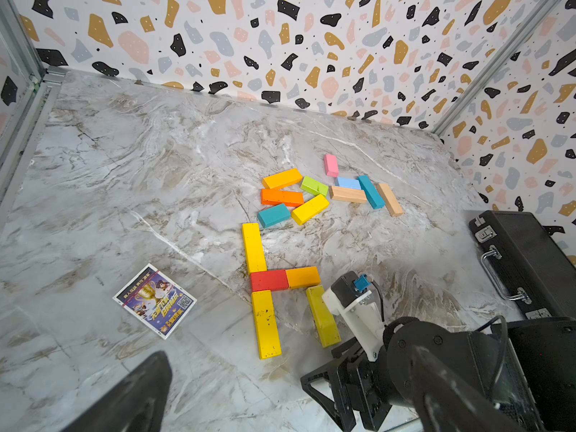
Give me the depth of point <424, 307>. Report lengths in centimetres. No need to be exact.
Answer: ~47 centimetres
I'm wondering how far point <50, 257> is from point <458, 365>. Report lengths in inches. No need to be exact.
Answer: ~19 inches
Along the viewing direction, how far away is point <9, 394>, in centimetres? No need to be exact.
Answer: ~26 centimetres
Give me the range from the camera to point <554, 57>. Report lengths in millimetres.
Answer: ~645 millimetres
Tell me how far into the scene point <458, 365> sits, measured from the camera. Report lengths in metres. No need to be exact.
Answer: ~0.16 metres
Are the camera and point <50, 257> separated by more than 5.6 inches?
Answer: yes
